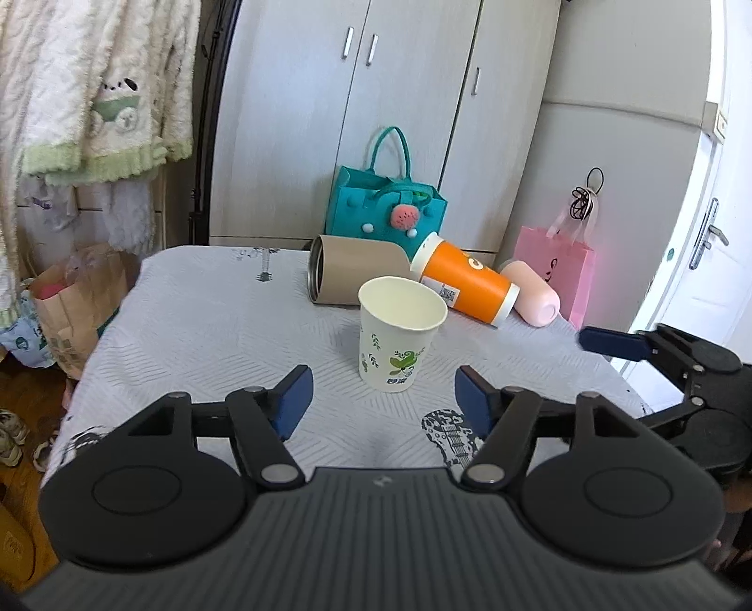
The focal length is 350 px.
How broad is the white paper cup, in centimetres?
The real width of the white paper cup is roughly 5.7 centimeters.
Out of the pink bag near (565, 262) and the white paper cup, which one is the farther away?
Between the pink bag near (565, 262) and the white paper cup, the more distant from the lens is the pink bag.
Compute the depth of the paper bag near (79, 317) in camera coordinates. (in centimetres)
The distance from the camera to the paper bag near (79, 317) comes out to 66.3 centimeters.
